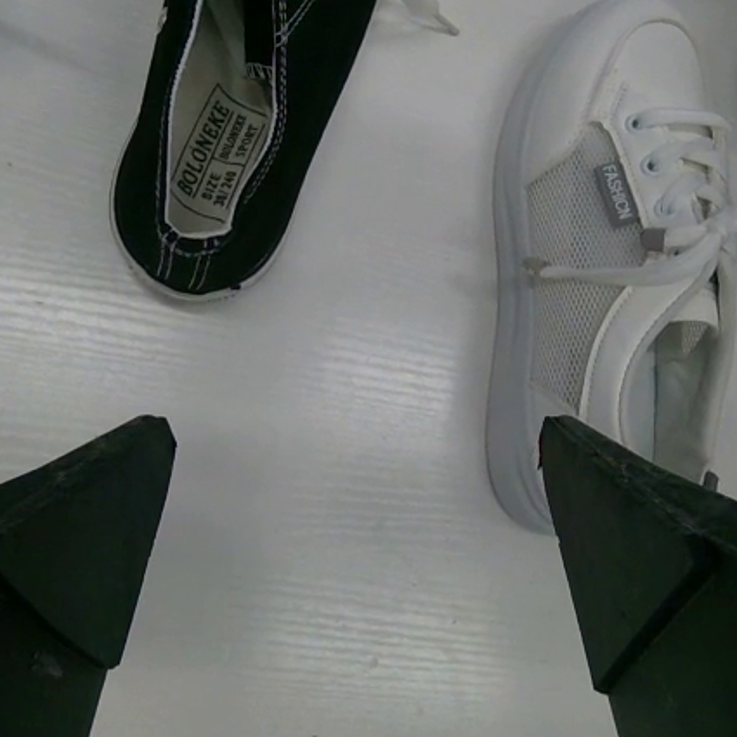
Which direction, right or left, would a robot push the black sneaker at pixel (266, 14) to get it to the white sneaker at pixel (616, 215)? right
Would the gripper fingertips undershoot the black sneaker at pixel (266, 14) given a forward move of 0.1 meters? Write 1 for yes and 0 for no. 1
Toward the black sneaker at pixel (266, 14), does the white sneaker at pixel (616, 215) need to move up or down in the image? up
